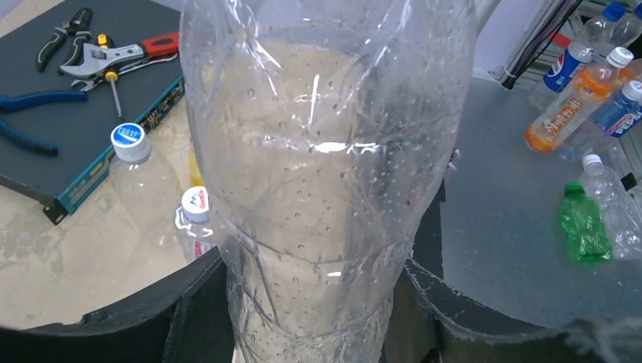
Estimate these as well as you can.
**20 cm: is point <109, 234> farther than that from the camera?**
Yes.

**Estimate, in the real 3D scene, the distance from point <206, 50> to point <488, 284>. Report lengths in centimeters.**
57.9 cm.

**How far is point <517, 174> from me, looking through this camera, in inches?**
27.5 in.

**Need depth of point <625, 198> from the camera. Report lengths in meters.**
0.661 m.

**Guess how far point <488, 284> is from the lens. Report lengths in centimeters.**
55.6 cm.

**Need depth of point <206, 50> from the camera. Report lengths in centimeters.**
8.3 cm.

